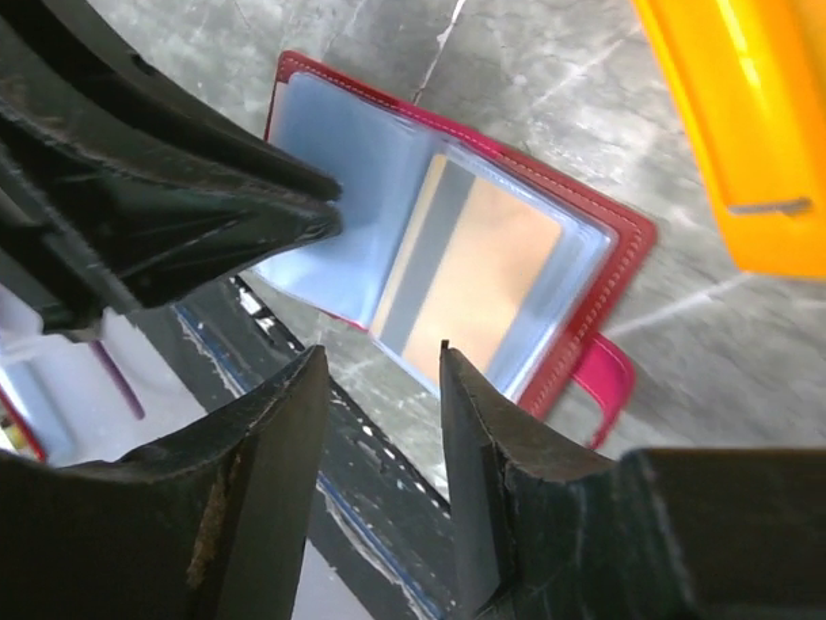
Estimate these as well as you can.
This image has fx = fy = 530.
Euclidean distance to the red wallet at (577, 354) from fingertips - 79 millimetres
